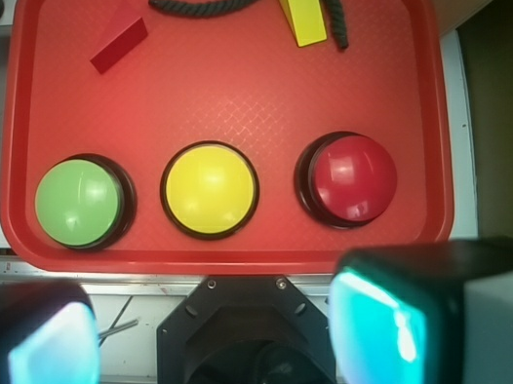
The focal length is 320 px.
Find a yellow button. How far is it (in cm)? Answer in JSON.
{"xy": [210, 189], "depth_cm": 26.2}
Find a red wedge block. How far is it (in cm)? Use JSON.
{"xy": [120, 36], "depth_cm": 27.8}
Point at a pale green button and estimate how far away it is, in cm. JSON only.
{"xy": [79, 202], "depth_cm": 25.9}
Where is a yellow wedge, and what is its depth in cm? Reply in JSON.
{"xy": [302, 9], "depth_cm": 29.3}
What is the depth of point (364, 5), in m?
0.312
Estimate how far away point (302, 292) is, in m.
0.288
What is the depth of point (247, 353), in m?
0.205
